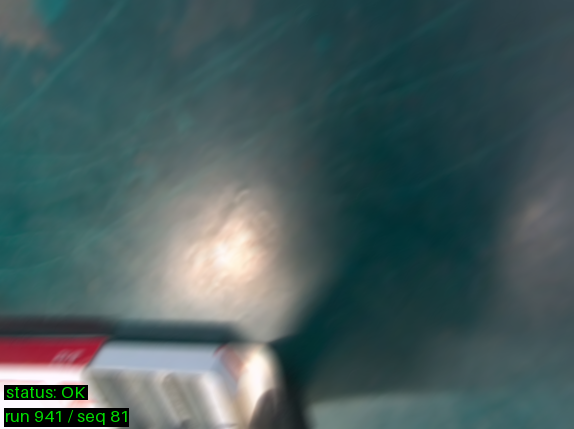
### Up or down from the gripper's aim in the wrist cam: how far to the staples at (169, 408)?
0.008 m down

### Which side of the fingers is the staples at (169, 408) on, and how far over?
0.029 m to the left

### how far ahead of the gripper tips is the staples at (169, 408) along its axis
Approx. 0.006 m

